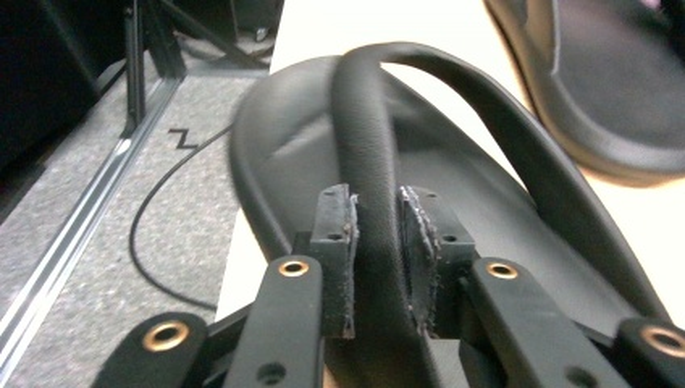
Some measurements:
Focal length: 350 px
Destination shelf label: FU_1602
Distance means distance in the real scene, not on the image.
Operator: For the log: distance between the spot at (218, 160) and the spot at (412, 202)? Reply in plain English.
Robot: They're about 1031 mm apart.
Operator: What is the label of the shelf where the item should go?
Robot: FU_1602
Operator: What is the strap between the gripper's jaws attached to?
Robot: The strap is attached to the black flip-flop lying on the pale surface.
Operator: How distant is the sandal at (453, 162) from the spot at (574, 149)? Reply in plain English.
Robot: It's about 66 mm.
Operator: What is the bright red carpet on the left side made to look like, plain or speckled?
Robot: Speckled, but it's grey, not red.
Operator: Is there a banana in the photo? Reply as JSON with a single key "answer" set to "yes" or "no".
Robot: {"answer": "no"}
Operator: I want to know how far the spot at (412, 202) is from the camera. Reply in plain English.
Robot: 95 mm, roughly.
